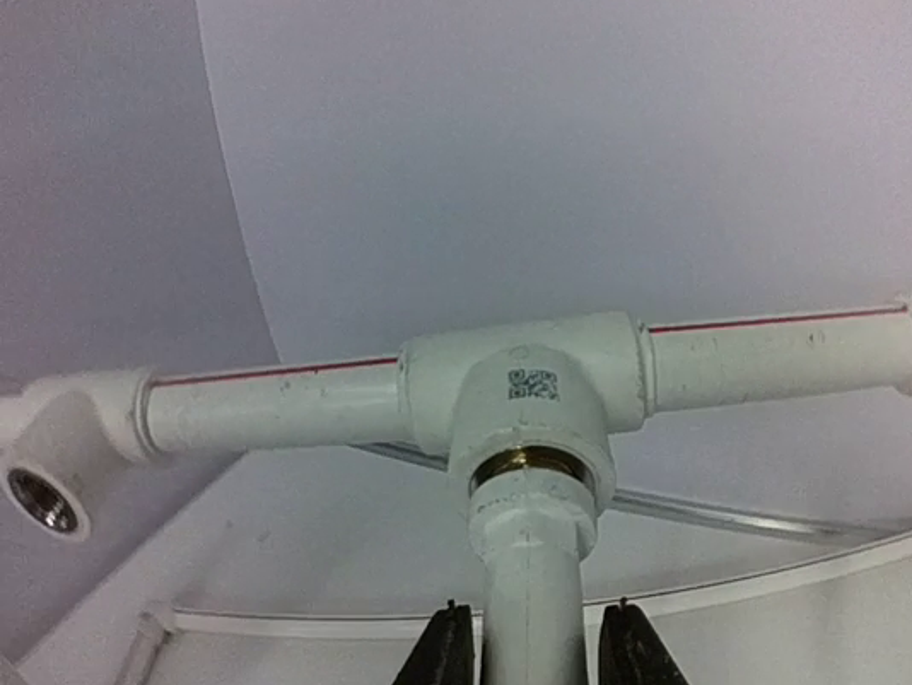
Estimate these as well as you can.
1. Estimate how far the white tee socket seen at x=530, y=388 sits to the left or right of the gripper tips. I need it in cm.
0.3 to the left
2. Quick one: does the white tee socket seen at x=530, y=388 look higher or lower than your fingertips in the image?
higher
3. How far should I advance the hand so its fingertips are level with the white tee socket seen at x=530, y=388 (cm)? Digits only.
5.2
